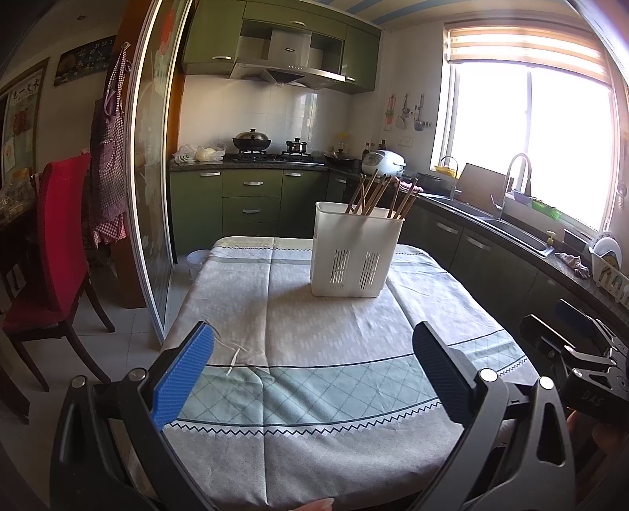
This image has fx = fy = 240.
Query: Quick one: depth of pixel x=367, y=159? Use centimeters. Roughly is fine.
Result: 170 centimeters
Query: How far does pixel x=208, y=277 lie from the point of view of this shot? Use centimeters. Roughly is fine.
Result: 44 centimeters
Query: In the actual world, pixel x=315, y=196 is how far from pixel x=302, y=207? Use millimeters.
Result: 140 millimeters
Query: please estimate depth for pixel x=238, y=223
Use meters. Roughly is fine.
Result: 1.84 meters
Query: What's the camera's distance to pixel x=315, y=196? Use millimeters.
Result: 2001 millimeters
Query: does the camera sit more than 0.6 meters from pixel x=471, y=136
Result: Yes
